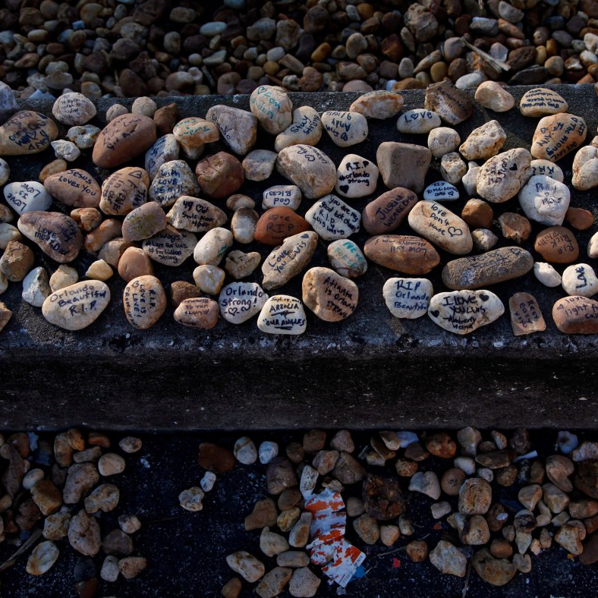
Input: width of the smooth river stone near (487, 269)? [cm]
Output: Maybe 2.7 cm.
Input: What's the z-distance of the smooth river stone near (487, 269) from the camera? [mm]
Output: I'd say 725 mm.
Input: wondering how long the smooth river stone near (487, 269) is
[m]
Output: Approximately 0.079 m.
